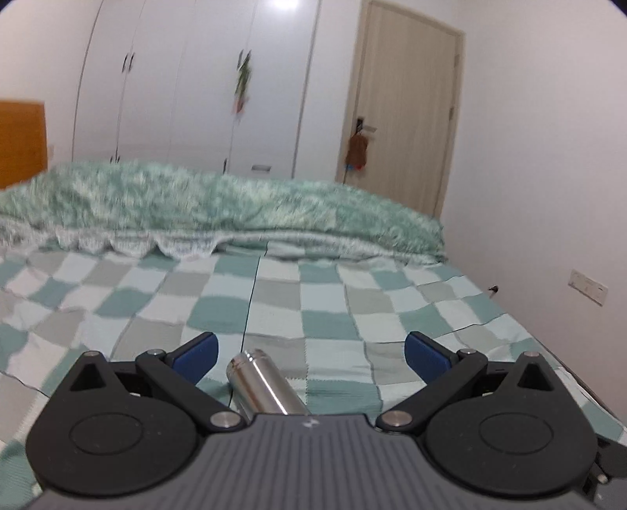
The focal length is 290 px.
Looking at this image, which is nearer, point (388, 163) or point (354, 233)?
point (354, 233)

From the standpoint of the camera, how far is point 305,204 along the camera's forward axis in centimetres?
86.2

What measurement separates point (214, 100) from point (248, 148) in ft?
1.371

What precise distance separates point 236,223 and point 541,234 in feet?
5.085

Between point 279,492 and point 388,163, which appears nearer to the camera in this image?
point 279,492

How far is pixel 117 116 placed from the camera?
1.521 meters

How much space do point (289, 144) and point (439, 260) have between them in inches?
52.30

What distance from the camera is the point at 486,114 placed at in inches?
64.56

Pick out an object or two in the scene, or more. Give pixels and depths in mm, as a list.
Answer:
- bed [333, 310]: 573 mm
- rumpled green duvet [235, 204]: 820 mm

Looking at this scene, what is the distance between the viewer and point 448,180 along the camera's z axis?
2116mm

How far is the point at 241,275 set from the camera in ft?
2.087

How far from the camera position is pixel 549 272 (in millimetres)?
1206

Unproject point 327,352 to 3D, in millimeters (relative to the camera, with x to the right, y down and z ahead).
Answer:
(18, 140, 445)

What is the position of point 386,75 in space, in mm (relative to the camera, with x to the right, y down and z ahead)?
(509, -1326, 1739)

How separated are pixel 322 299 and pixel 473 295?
1.303 feet

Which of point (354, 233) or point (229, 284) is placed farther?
point (354, 233)

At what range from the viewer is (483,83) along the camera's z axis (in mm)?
1610

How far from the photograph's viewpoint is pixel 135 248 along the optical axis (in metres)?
0.649
